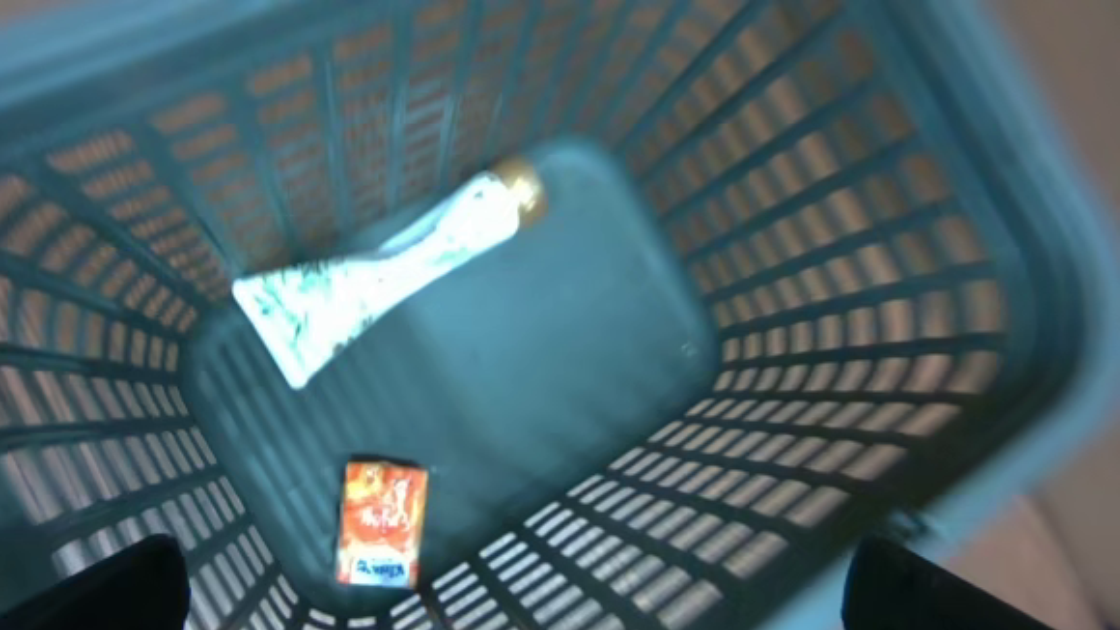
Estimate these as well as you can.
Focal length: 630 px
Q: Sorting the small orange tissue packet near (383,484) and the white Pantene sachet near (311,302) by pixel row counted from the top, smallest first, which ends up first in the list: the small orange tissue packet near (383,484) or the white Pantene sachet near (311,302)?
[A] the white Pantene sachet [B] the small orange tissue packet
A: A
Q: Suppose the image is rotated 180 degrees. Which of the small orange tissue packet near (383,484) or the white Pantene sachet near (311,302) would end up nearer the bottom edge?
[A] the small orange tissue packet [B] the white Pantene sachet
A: B
